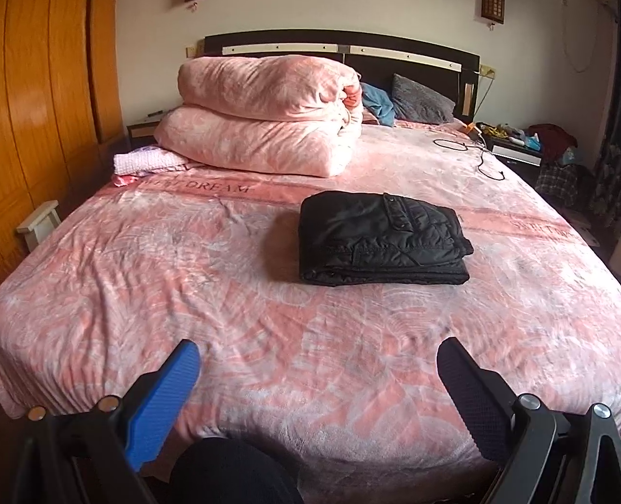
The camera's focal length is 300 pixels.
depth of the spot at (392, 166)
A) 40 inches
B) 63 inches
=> A
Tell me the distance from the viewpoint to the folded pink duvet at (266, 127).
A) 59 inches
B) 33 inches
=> B
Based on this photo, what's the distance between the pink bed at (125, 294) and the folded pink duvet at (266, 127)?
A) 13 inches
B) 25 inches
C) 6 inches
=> B
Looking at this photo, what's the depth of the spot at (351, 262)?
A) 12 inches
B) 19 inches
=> B
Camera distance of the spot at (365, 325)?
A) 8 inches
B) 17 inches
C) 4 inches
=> B
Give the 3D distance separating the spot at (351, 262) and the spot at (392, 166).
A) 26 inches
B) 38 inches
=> A
